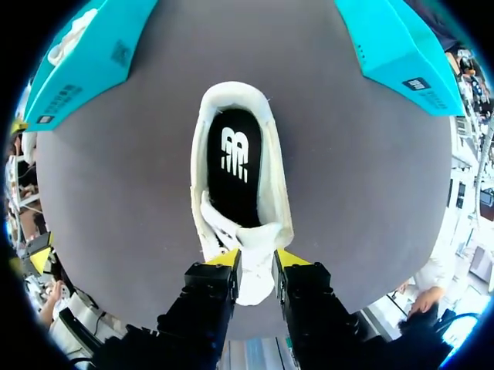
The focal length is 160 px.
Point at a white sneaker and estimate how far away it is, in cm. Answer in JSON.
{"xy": [241, 207], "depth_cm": 18.6}
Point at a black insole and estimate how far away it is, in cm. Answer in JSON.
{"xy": [234, 139], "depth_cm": 16.5}
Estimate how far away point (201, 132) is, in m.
0.122
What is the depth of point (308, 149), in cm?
21.8
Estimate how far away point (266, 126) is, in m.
0.117
